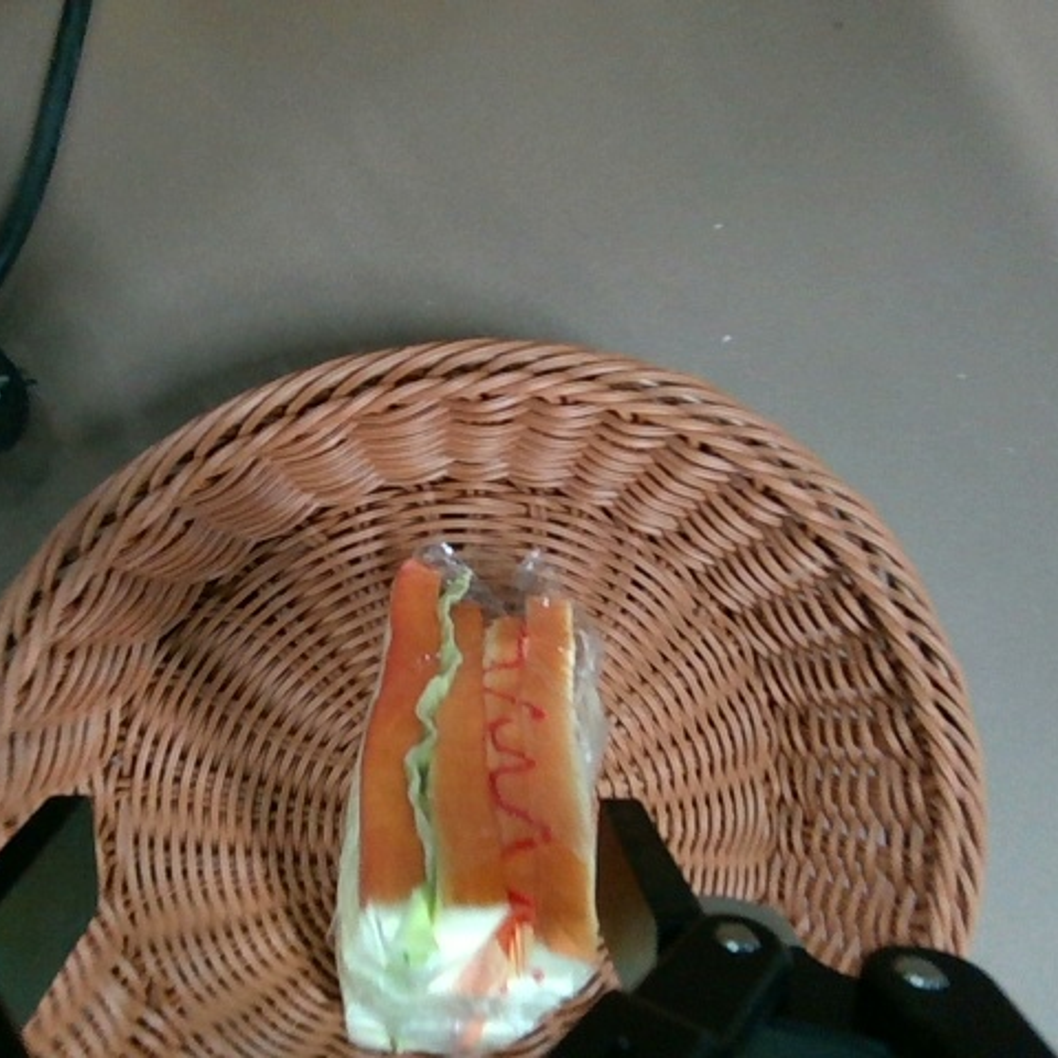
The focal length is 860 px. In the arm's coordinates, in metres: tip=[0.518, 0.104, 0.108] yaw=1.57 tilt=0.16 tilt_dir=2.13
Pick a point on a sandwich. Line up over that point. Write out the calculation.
Sandwich: pixel (474, 794)
Going straight down, the gripper lands at: (344, 767)
Gap right in the image ≈ 0.025 m
Gap up in the image ≈ 0.000 m
Image right, in the arm's axes = (cos(yaw), sin(yaw)) = (cos(1.57), sin(1.57)) = (0.001, 1.000)
Image up, in the arm's axes = (-sin(yaw), cos(yaw)) = (-1.000, 0.001)
Move = gap right × image right + gap up × image up = 0.025 × (0.001, 1.000) + 0.000 × (-1.000, 0.001) = (0.000, 0.025) m
Target = tip + move = (0.518, 0.104) + (0.000, 0.025) = (0.518, 0.129) m
Distance to move = √(0.000² + 0.025²) = 0.025 m
Already lined up (within 0.02 m)? 0.025 ≥ 0.02, so no
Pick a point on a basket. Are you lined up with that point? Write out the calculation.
Basket: pixel (146, 574)
Going straight down, the gripper lands at: (344, 767)
Gap right in the image ≈ -0.049 m
Gap up in the image ≈ 0.039 m
Image right, in the arm's axes = (cos(yaw), sin(yaw)) = (cos(1.57), sin(1.57)) = (0.001, 1.000)
Image up, in the arm's axes = (-sin(yaw), cos(yaw)) = (-1.000, 0.001)
Move = gap right × image right + gap up × image up = -0.049 × (0.001, 1.000) + 0.039 × (-1.000, 0.001) = (-0.039, -0.049) m
Target = tip + move = (0.518, 0.104) + (-0.039, -0.049) = (0.479, 0.055) m
Distance to move = √((-0.039)² + (-0.049)²) = 0.063 m
Lined up (within 0.02 m)? 0.063 ≥ 0.02, so no
